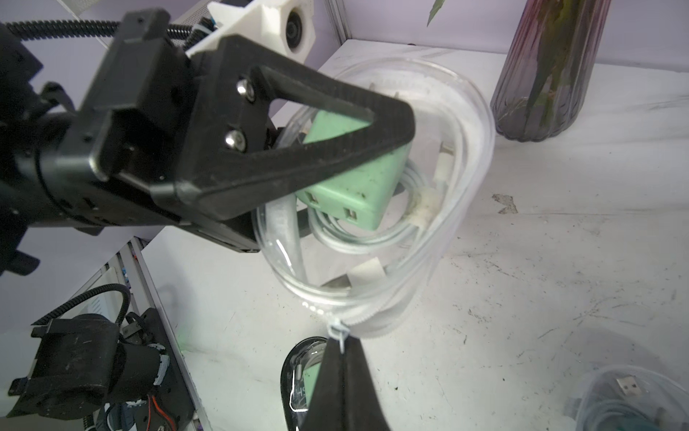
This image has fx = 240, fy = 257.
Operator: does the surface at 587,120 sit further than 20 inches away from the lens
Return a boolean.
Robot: false
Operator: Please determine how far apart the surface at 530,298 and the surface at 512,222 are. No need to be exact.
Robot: approx. 3 inches
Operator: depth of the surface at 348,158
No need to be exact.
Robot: approx. 3 inches
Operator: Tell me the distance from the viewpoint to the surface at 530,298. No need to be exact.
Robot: approx. 10 inches
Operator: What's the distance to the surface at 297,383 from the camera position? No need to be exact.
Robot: approx. 11 inches
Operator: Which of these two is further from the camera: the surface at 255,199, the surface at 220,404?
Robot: the surface at 220,404
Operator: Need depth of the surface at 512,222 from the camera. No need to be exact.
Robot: approx. 12 inches
